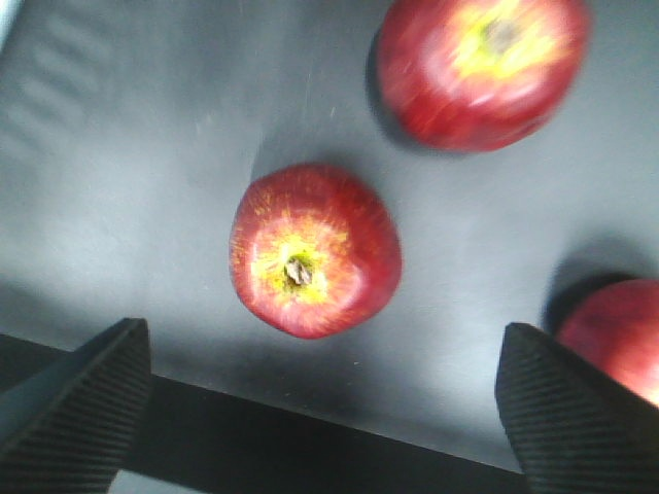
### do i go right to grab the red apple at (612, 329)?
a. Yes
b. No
a

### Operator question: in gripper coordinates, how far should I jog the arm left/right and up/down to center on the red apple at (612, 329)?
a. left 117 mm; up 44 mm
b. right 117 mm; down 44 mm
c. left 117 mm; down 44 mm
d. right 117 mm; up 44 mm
b

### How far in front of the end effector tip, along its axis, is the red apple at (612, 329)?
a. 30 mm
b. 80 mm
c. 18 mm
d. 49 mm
b

